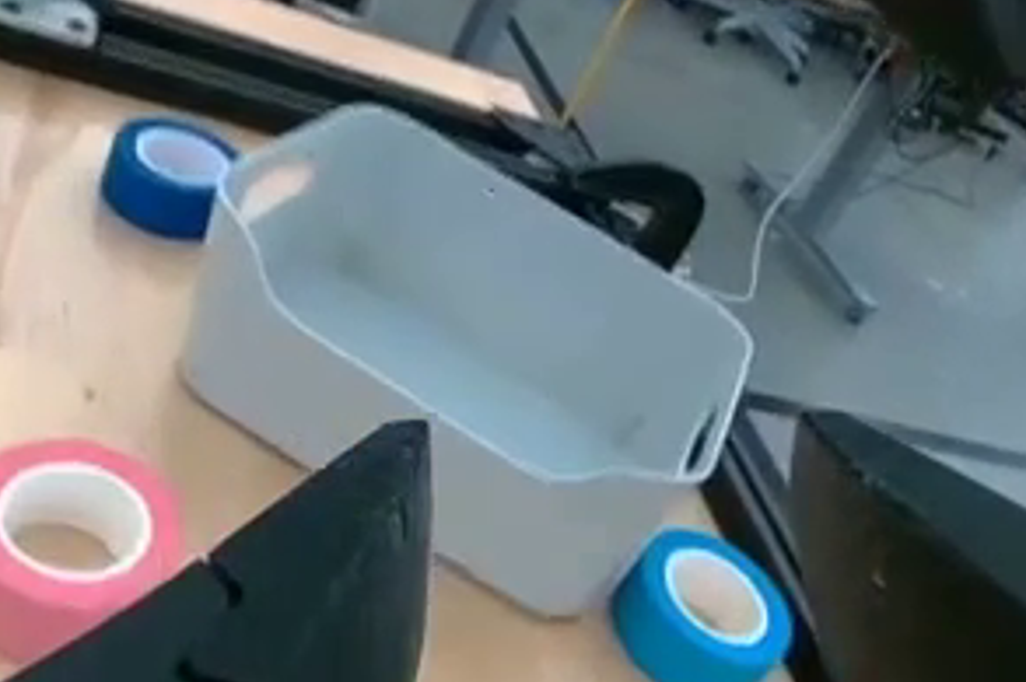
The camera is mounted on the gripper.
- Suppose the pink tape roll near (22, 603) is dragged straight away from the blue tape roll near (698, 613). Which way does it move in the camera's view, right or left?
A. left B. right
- A. left
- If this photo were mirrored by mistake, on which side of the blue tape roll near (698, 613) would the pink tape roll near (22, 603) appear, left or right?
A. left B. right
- B. right
